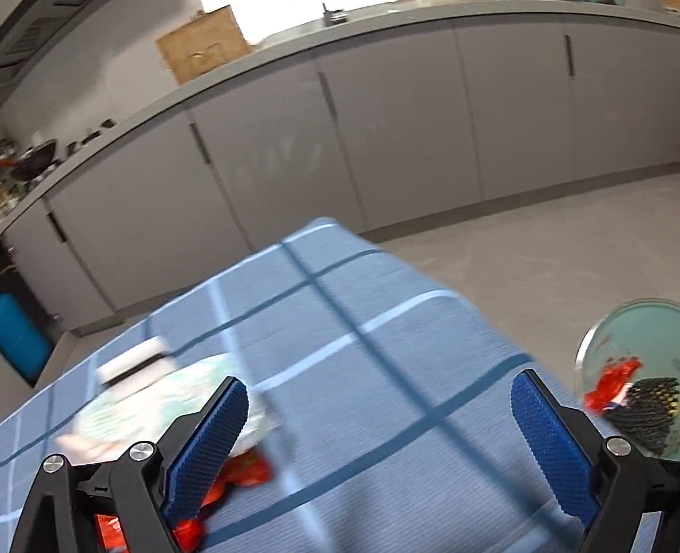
1. What depth does the camera see the trash at pixel column 169, row 409 at? In inches, please. Roughly is fine. Digits only.
7
2. So which is further, point column 595, row 111 or point column 633, row 324?
point column 595, row 111
3. What distance is point column 246, row 452 from the camera at? In inches, please. Roughly is fine. Digits only.
9
4. What's the z-distance of point column 229, row 309 from the camera? In inches, please. Roughly is fine. Digits only.
15
5. As seen in the photo, which lies farther from the camera: point column 611, row 303 or point column 96, row 208?
point column 96, row 208
6. Compute the norm of the vector from the trash at pixel column 169, row 409 to point column 96, row 208. In inches, please. Roughly is fine. Digits only.
52
7. Measure point column 194, row 304 to point column 611, row 303, straight line. In inches, please. Roughly is fine. Digits only.
38
